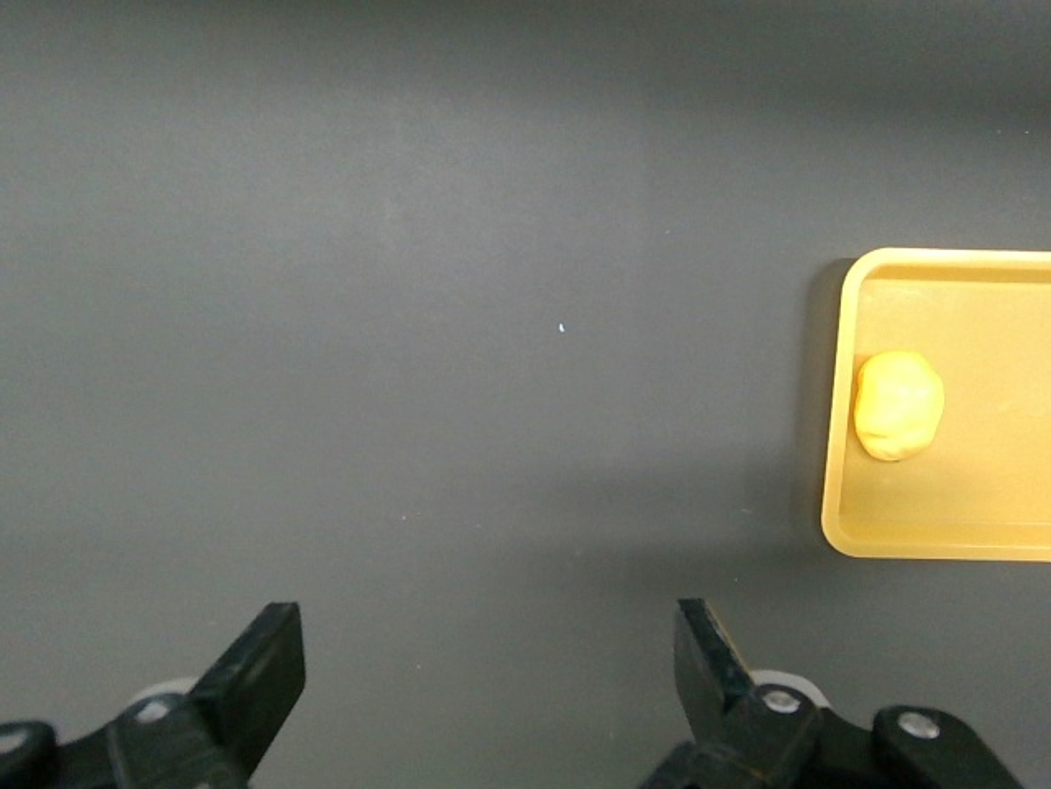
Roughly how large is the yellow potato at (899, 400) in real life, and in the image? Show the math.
True size ≈ 8.9 cm
Edges: (899, 350), (899, 459)
Size in the image = 459 − 350 = 109 px
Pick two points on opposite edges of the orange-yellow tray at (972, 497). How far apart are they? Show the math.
True size ≈ 26.2 cm
Edges: (936, 556), (942, 250)
Size in the image = √((942 − 936)² + (556 − 250)²) = 306 px
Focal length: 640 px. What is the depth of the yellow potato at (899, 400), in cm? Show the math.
Depth = focal length × true size / size in the image = 640 × 8.9 / 109 = 52.3 cm
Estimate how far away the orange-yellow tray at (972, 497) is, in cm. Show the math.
Depth = focal length × true size / size in the image = 640 × 26.2 / 306 = 54.8 cm
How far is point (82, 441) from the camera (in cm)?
57.1
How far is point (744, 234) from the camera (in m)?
0.54
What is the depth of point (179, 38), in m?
0.52
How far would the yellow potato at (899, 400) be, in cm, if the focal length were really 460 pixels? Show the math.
Depth = focal length × true size / size in the image = 460 × 8.9 / 109 = 37.6 cm
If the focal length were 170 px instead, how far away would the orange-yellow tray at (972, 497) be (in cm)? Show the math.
Depth = focal length × true size / size in the image = 170 × 26.2 / 306 = 14.6 cm
